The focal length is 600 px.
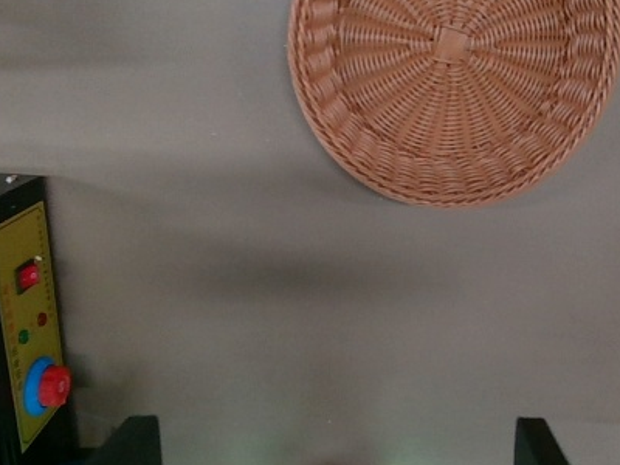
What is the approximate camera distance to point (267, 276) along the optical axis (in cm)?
66.1

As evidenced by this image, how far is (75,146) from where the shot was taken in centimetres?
63.2

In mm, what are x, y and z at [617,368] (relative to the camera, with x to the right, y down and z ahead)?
(359, 159, 662)

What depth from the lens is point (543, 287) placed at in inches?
25.12

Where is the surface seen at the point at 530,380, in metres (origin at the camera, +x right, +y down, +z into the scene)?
(0.258, 0.174, 0.676)

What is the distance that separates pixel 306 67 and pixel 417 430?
0.441 meters

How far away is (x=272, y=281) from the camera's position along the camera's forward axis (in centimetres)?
66.3

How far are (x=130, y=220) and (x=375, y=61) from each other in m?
0.302

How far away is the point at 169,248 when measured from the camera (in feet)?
2.167

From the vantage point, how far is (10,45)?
1.986 feet

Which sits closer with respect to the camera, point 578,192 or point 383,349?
point 578,192

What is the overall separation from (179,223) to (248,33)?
0.208 metres

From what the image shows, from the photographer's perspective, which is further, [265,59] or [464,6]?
[265,59]

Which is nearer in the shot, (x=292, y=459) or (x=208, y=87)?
(x=208, y=87)

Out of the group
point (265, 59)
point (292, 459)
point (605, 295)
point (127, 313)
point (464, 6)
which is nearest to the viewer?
point (464, 6)

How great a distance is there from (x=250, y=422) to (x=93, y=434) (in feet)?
0.610

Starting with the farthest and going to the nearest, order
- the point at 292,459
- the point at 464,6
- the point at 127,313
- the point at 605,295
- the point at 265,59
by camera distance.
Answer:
the point at 292,459 > the point at 127,313 > the point at 605,295 > the point at 265,59 > the point at 464,6

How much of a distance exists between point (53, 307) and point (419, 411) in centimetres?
41.8

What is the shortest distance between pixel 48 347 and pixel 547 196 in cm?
54.4

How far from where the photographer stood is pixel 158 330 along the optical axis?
2.277 ft

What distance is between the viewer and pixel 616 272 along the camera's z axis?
625 mm

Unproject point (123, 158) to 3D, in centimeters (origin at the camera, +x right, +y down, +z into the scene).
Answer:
(-18.5, -7.4, 63.2)

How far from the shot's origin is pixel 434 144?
58.5 cm
